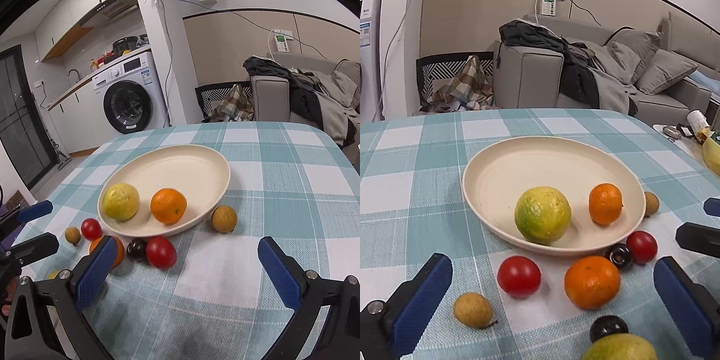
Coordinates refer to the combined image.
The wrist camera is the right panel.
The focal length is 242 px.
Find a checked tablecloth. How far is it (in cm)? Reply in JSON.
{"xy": [362, 191], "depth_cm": 22.5}
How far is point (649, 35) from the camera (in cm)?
116.1
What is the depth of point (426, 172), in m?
0.274
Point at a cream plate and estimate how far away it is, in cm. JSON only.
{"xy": [519, 160], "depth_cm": 31.1}
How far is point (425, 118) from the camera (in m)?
0.404
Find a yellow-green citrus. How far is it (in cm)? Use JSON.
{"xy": [541, 215], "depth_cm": 18.3}
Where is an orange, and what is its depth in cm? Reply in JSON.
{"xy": [605, 204], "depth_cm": 22.0}
